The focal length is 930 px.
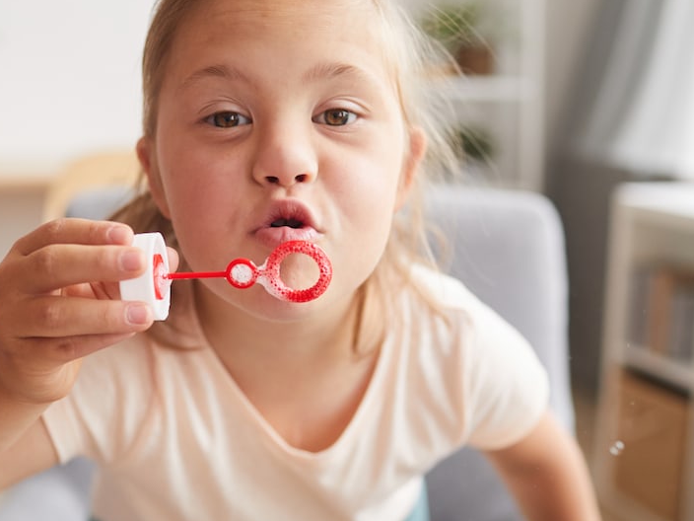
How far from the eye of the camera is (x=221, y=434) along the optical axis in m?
0.57

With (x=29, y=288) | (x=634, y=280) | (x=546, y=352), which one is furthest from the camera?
(x=634, y=280)

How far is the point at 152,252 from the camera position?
347mm

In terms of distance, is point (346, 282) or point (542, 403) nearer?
point (346, 282)

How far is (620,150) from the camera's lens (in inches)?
94.5

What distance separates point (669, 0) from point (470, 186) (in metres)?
1.68

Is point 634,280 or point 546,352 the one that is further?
point 634,280

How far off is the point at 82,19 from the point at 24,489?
1.84 meters

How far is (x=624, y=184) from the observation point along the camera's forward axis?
7.61 ft

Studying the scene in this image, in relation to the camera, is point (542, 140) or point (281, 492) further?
point (542, 140)

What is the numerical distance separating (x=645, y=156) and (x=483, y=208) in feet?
5.42

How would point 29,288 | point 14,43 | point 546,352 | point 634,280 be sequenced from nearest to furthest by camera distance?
point 29,288, point 546,352, point 634,280, point 14,43

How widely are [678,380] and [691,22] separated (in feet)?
2.96

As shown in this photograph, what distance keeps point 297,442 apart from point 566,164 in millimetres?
2208

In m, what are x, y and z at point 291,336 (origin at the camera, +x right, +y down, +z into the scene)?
(-0.03, 0.05, 0.57)

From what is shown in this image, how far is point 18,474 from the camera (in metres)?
0.53

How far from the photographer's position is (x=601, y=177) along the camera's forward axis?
8.05 feet

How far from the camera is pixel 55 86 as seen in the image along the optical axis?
252 cm

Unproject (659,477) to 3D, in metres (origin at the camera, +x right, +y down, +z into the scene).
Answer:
(0.51, 0.36, 1.57)

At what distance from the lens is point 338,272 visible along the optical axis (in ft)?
1.39

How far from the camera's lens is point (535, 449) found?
0.64 metres

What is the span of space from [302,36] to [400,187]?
12 cm

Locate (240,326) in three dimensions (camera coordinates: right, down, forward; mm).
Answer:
(-65, 40, 563)
